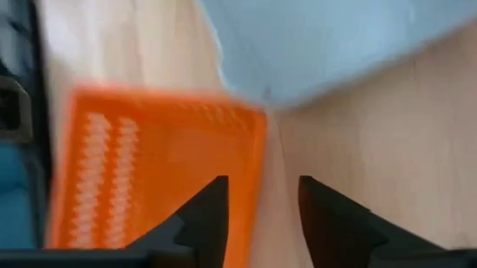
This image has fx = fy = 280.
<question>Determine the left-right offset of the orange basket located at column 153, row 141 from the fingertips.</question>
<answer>left: 7.4 centimetres</answer>
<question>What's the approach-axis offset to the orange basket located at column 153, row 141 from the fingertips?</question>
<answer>8.7 centimetres</answer>
